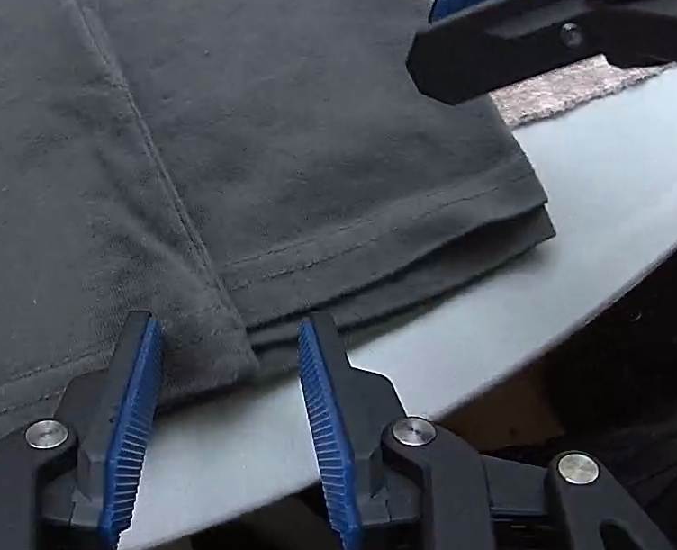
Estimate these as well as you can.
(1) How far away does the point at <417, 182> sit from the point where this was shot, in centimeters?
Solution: 16.0 centimeters
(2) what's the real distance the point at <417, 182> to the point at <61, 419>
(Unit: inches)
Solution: 4.6 inches
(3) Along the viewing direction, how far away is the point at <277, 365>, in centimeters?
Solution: 13.9 centimeters
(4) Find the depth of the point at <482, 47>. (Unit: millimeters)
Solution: 114 millimeters
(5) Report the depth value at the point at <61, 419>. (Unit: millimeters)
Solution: 81 millimeters
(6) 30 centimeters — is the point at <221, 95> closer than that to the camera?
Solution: yes
